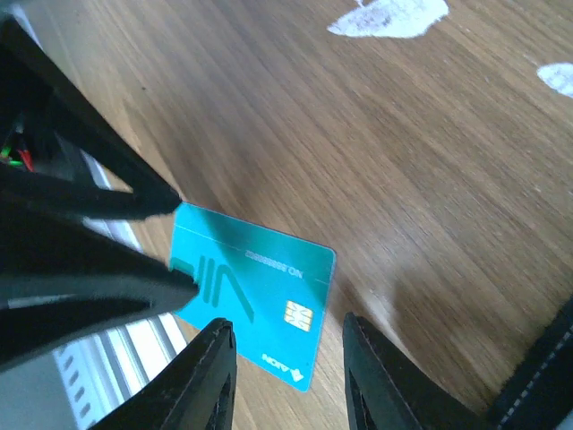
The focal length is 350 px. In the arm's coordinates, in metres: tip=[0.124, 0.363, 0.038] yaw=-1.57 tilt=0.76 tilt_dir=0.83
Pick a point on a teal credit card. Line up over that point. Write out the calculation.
Teal credit card: at (263, 278)
Where the gripper would land: (337, 315)
Error right in the picture ~ -0.032 m
Error up in the picture ~ 0.010 m
Picture right, in the arm's axes = (cos(yaw), sin(yaw)) = (cos(-1.57), sin(-1.57)) = (0.001, -1.000)
Picture up, in the arm's axes = (-sin(yaw), cos(yaw)) = (1.000, 0.001)
Move = error right * picture right + error up * picture up = -0.032 * (0.001, -1.000) + 0.010 * (1.000, 0.001) = (0.010, 0.032) m
Target = tip + move = (0.124, 0.363) + (0.010, 0.032) = (0.134, 0.395) m
Length of the move = sqrt(0.010**2 + 0.032**2) = 0.034 m
Already lined up (within 0.02 m)? 0.034 >= 0.02, so no
